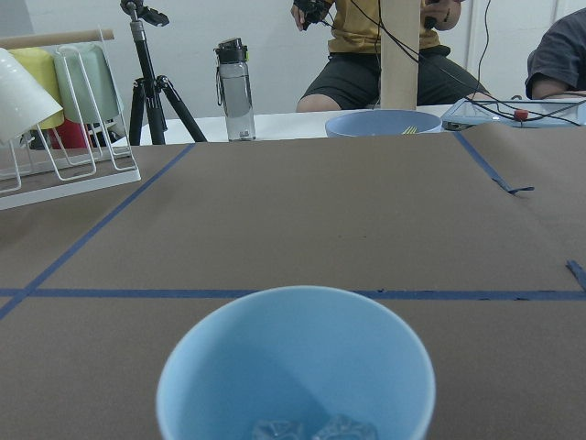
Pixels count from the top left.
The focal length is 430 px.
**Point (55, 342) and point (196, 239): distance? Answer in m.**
Approx. 0.143 m

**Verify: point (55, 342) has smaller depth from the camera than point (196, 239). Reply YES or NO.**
YES

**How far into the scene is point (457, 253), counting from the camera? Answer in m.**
Approx. 0.330 m

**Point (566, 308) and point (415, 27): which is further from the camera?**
Point (415, 27)

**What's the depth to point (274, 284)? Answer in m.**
Approx. 0.311 m

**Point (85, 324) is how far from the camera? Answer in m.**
Approx. 0.286 m

